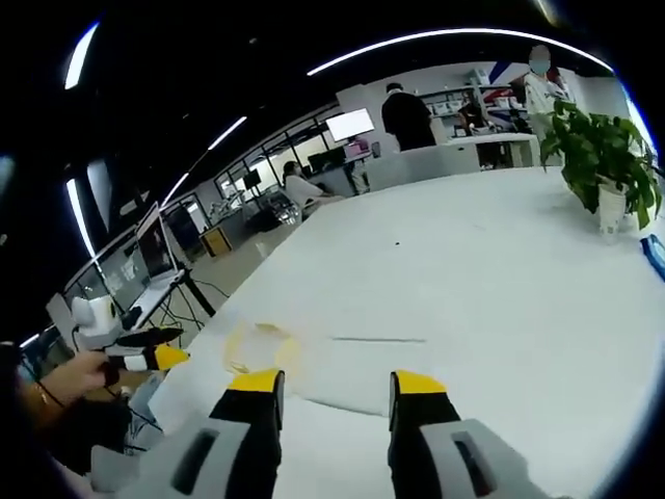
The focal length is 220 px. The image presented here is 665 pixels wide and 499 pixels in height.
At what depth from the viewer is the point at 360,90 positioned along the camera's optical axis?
312.4 cm

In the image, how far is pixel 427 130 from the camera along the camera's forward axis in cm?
167.3

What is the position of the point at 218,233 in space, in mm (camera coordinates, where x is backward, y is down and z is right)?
(-4102, -679, -2409)

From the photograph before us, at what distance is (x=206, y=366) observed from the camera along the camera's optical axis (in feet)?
1.224

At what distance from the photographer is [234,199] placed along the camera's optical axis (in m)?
4.583

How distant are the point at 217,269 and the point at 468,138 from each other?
4.335m

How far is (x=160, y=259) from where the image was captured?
571 millimetres

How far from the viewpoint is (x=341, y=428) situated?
0.197 m

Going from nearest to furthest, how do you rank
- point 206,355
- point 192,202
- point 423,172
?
point 206,355
point 423,172
point 192,202

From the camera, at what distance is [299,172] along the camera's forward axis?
235.4cm

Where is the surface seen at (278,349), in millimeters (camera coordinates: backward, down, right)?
(-351, 146, -95)

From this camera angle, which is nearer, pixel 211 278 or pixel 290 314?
pixel 290 314

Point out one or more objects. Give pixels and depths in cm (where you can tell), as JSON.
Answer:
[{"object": "potted plant", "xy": [603, 156]}, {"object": "container", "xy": [260, 348], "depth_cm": 37.1}]

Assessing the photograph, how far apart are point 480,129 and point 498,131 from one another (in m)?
0.411

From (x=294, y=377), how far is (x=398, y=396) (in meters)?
0.248

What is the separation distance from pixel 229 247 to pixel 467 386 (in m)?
4.694

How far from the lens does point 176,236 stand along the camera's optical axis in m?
4.542

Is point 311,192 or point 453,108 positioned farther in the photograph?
point 453,108
